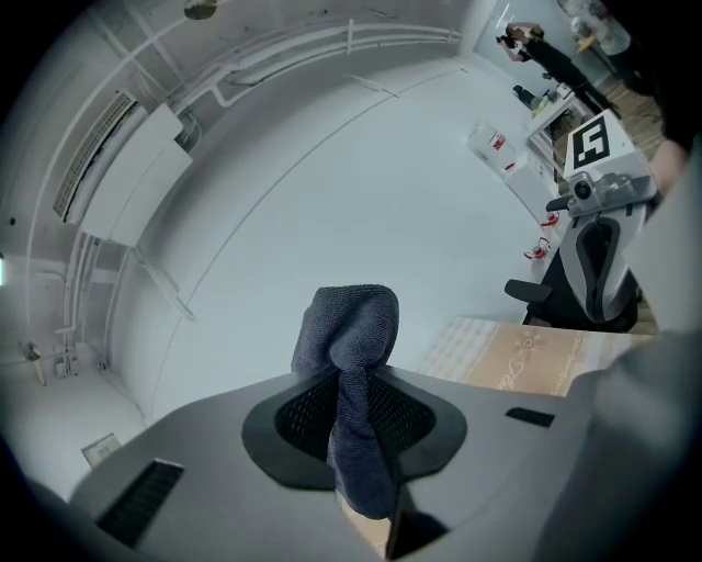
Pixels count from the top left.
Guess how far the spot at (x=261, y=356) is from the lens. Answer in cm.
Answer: about 89.1 cm
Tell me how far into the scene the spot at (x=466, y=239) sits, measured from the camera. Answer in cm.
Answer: about 94.6 cm
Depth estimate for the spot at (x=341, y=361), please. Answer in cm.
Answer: about 9.9 cm
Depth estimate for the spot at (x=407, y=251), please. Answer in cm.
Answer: about 93.8 cm
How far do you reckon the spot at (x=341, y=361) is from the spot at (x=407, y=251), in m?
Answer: about 0.936 m
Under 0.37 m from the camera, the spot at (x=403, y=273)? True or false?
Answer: false
